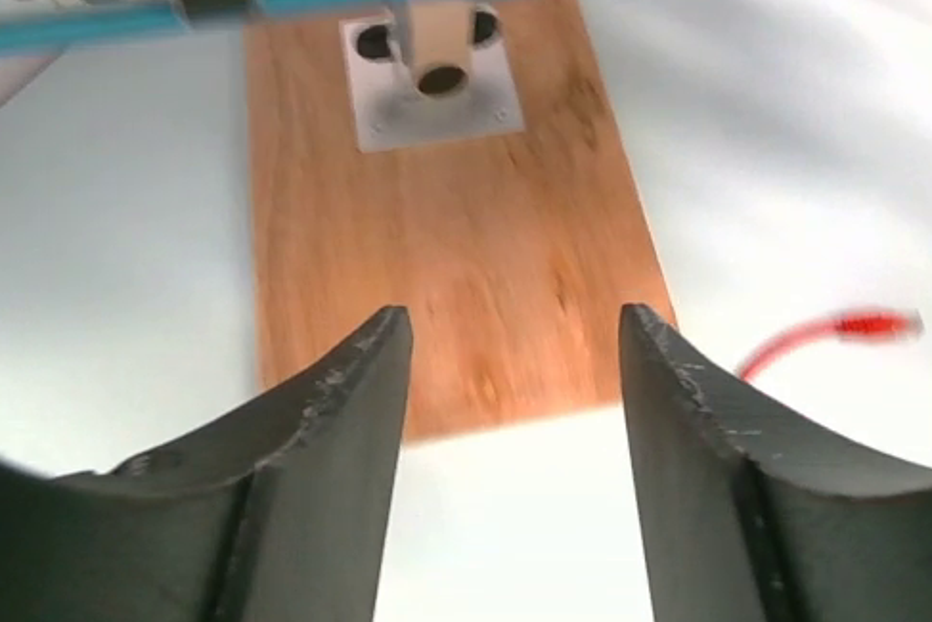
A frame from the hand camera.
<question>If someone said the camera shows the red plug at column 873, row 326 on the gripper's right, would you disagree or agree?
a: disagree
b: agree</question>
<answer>b</answer>
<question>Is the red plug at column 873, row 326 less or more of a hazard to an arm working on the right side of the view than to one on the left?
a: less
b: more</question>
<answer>b</answer>
